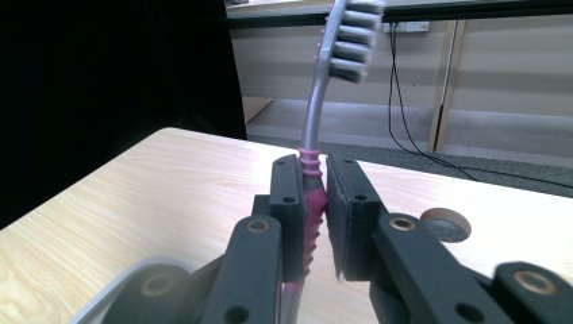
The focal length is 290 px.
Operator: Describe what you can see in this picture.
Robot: A dark two-fingered gripper holds a pink and grey toothbrush above a light wooden table, with black cables and a pale wall or panel in the background.
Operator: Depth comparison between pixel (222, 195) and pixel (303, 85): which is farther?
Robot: pixel (303, 85)
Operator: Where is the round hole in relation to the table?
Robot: In the tabletop
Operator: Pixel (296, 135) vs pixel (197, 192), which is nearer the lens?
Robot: pixel (197, 192)
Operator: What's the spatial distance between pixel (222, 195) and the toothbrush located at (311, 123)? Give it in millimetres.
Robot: 338
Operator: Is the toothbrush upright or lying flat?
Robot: The toothbrush is upright, with its bristles at the top.
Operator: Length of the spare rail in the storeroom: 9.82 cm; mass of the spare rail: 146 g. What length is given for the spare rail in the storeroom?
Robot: The spare rail's length is given as 9.82 cm.
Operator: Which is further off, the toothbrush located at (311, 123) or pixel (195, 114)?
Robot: pixel (195, 114)
